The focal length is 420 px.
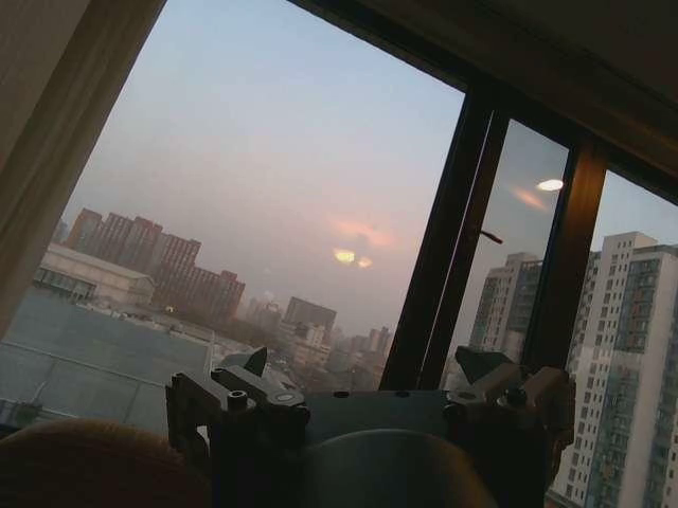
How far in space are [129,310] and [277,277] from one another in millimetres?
373

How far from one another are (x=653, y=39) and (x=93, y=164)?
1484mm

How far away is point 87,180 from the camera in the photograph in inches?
39.95

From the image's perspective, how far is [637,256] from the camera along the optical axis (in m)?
1.503

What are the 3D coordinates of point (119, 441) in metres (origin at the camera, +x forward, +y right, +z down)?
(0.485, -0.257, 0.209)

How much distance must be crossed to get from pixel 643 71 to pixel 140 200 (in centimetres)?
147.0

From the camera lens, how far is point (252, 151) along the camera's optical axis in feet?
3.732

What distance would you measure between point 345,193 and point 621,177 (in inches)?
40.58

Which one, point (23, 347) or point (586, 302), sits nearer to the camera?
point (23, 347)

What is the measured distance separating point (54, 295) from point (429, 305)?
99.3 centimetres

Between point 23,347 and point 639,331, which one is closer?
point 23,347

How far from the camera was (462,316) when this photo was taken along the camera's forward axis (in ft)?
4.298

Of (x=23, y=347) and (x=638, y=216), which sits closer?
(x=23, y=347)

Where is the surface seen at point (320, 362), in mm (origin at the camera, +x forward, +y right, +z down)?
(1180, -57, 282)

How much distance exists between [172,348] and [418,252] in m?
0.742

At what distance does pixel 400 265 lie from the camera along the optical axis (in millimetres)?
1264

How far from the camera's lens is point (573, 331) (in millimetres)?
1418

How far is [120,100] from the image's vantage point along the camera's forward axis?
104.2 cm

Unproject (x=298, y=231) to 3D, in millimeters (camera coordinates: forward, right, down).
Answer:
(1171, -118, -84)

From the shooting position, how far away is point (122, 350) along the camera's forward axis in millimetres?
1030

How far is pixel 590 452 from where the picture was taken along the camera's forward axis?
1432mm
